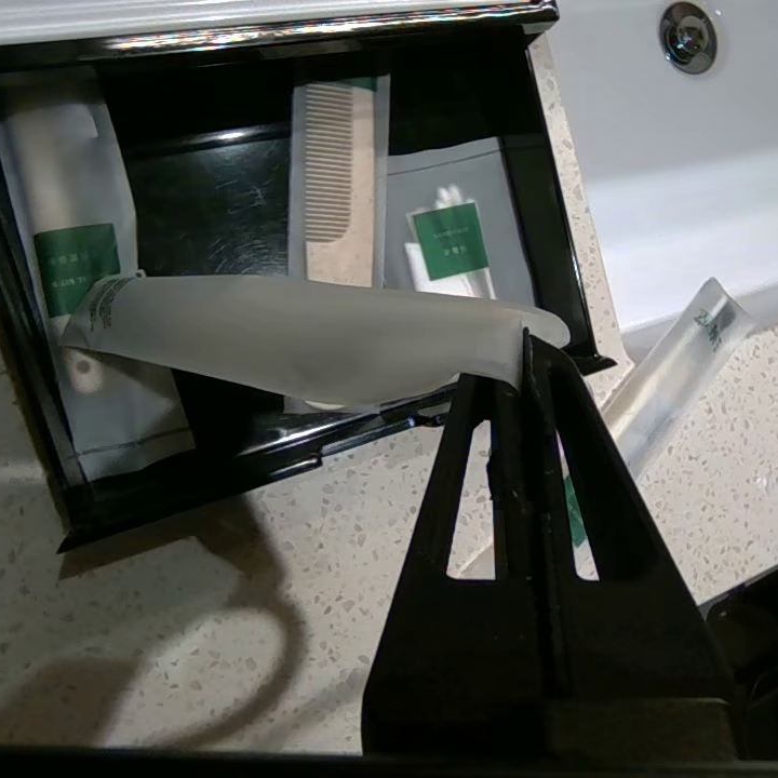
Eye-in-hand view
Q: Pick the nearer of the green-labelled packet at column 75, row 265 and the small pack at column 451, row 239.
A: green-labelled packet
